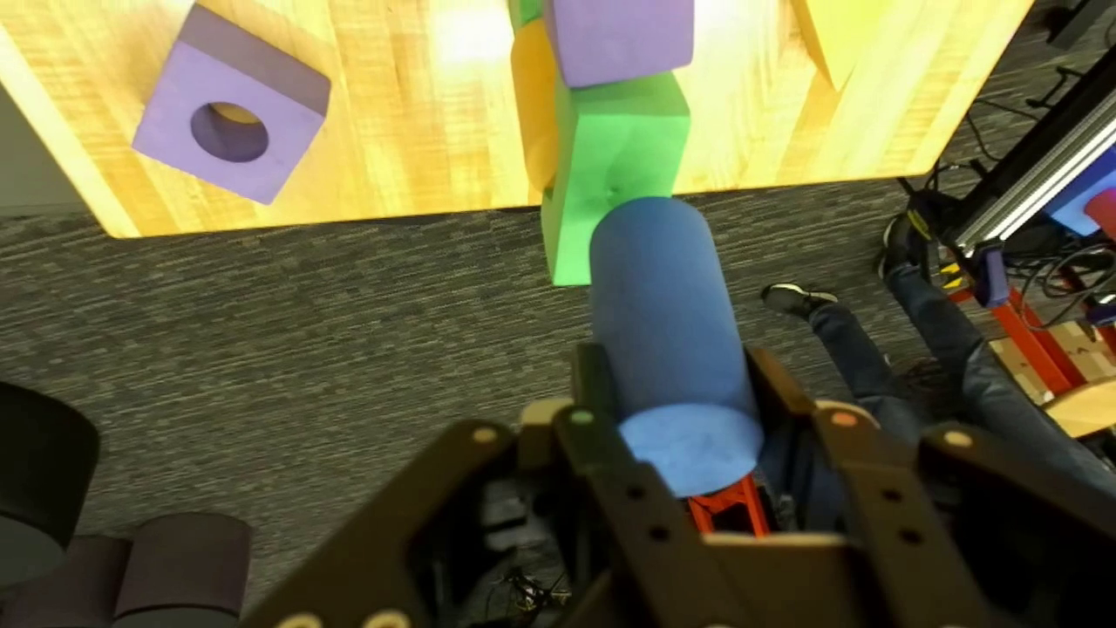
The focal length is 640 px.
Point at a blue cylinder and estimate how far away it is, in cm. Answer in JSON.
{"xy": [666, 296], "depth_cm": 17.0}
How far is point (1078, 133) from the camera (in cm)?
62.8
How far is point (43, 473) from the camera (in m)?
2.312
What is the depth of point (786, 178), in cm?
48.3
